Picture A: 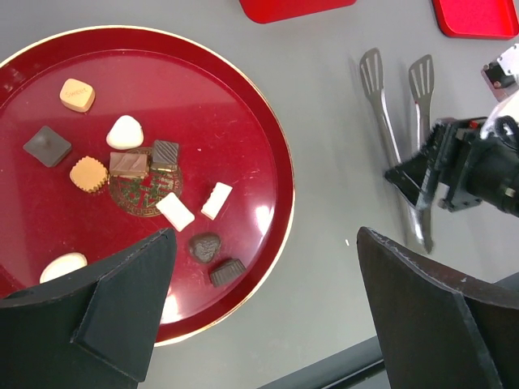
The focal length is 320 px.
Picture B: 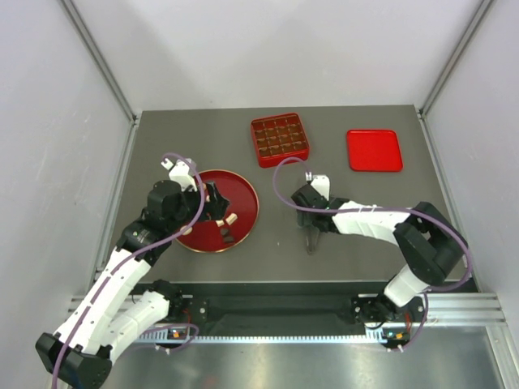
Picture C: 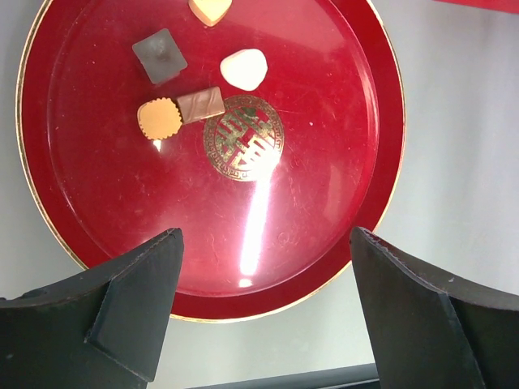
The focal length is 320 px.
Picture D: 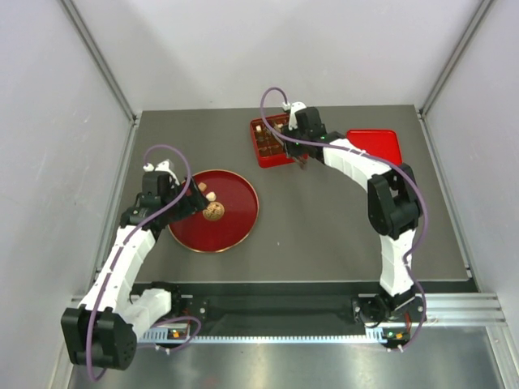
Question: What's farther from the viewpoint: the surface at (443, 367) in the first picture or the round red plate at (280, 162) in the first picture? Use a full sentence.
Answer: Between the surface at (443, 367) in the first picture and the round red plate at (280, 162) in the first picture, the more distant from the lens is the round red plate at (280, 162) in the first picture.

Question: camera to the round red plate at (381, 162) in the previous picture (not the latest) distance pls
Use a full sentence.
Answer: The distance between the camera and the round red plate at (381, 162) in the previous picture (not the latest) comes out to 31.2 centimetres.

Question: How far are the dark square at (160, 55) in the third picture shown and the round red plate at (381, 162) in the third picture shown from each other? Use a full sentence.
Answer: A straight line from the dark square at (160, 55) in the third picture shown to the round red plate at (381, 162) in the third picture shown would be 22.0 centimetres long.

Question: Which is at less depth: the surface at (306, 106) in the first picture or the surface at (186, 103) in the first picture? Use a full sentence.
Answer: In the comparison between the surface at (306, 106) in the first picture and the surface at (186, 103) in the first picture, the closer to the camera is the surface at (186, 103) in the first picture.

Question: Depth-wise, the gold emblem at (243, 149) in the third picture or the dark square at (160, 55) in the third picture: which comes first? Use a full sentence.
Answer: Of the gold emblem at (243, 149) in the third picture and the dark square at (160, 55) in the third picture, the lower depth value goes to the dark square.

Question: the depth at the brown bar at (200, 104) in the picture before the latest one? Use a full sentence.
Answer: The camera is separated from the brown bar at (200, 104) in the picture before the latest one by 22.9 centimetres.

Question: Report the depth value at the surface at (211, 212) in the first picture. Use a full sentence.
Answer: Relative to the camera, the surface at (211, 212) in the first picture sits at a depth of 31.2 centimetres.

